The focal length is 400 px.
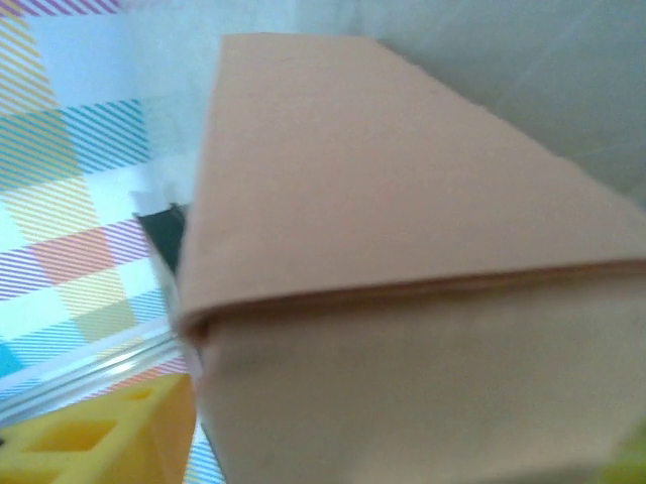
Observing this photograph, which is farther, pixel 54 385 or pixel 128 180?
pixel 54 385

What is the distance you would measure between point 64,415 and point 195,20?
0.216 meters

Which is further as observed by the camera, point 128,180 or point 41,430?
point 128,180

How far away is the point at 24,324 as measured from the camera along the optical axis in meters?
0.584

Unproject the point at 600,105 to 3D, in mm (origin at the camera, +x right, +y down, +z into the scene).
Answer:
(50, -25, 70)

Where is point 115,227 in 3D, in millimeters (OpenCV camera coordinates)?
(-282, -22, 548)

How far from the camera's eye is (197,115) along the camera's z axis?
0.886 feet

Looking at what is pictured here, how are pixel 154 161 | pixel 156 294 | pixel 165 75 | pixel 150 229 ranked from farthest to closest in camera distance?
pixel 156 294, pixel 154 161, pixel 150 229, pixel 165 75

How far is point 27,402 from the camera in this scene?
68.1 centimetres

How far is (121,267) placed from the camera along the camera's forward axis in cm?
60.6

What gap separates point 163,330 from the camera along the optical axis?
0.777m

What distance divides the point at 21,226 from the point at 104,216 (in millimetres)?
91

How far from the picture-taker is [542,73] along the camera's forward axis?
76 millimetres

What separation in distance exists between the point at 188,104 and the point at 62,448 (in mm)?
255

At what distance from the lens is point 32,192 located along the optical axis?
0.453 meters

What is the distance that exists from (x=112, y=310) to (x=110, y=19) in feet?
1.504

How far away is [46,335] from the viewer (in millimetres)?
623
